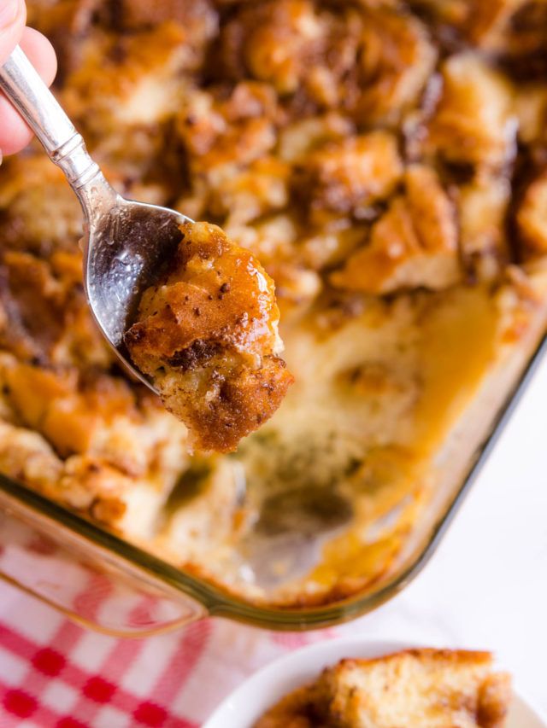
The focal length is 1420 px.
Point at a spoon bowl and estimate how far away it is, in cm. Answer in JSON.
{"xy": [125, 260], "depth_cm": 34.0}
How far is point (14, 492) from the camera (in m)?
0.373
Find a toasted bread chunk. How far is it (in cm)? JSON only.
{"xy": [400, 693], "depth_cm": 38.0}
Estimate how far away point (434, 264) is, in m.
0.427
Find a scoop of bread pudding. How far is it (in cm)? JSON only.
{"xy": [212, 339], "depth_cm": 32.3}
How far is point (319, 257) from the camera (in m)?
0.426
